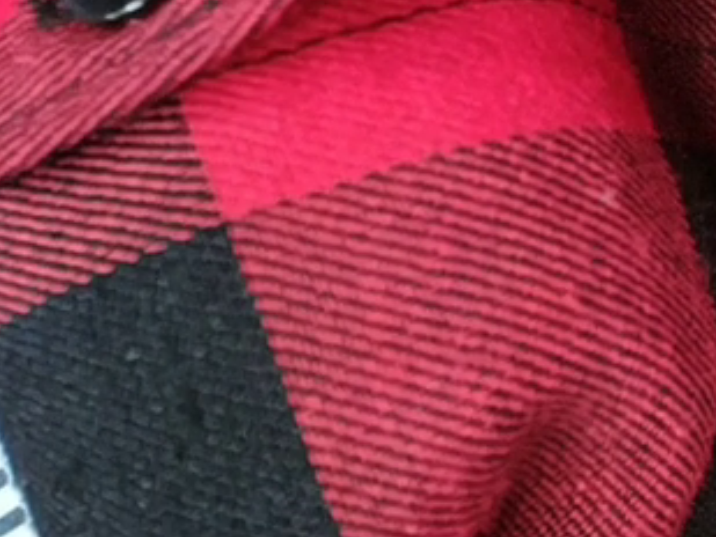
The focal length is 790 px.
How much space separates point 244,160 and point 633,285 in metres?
0.03

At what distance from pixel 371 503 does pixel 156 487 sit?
15mm

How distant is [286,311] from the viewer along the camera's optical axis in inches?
2.07

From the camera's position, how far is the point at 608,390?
5.3cm

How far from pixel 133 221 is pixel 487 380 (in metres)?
0.03

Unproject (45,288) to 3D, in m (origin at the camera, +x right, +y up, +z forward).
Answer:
(-0.023, -0.001, 0.055)

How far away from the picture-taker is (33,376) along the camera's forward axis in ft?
0.18

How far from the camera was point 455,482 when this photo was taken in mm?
52

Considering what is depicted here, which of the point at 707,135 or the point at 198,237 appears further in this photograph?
the point at 707,135

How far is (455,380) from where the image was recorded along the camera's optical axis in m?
0.05

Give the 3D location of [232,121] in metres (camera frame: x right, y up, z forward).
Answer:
(-0.008, 0.010, 0.053)

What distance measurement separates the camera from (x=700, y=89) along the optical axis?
0.07 meters

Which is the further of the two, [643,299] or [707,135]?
[707,135]

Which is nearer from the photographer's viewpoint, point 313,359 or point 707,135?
point 313,359

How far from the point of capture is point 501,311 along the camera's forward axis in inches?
2.02

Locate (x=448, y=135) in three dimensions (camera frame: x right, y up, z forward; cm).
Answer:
(0.6, 0.9, 5.2)

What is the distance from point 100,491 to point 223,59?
32mm

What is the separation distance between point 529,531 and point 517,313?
18 mm

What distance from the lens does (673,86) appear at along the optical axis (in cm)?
7.4

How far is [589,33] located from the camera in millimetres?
57
